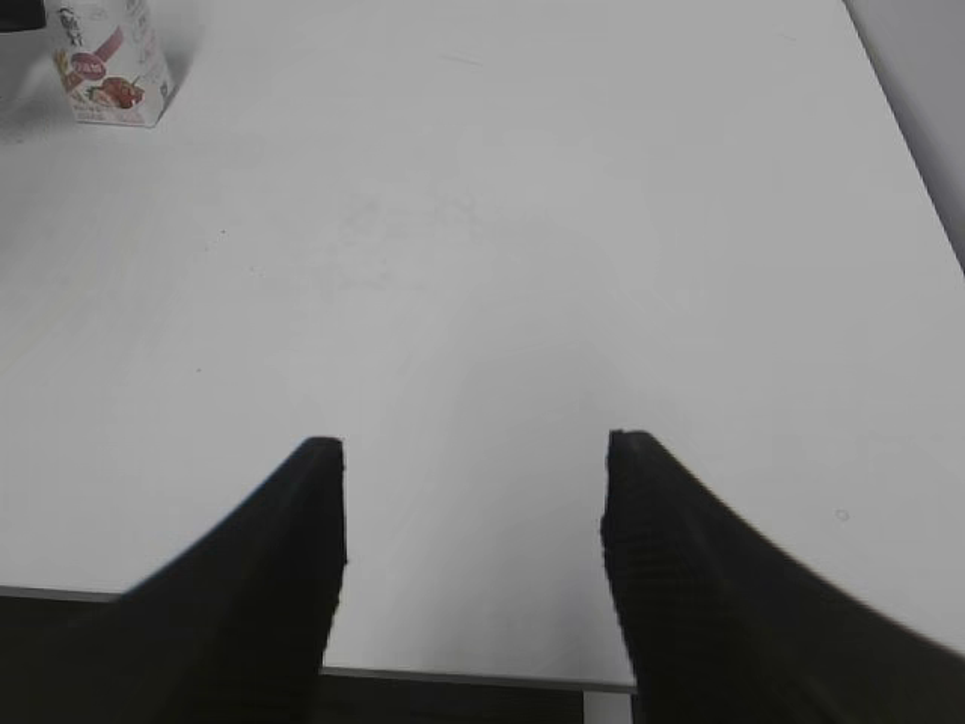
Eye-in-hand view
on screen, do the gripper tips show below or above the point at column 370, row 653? Above.
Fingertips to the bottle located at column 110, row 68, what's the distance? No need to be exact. About 44cm.
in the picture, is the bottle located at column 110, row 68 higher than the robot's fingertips Yes.
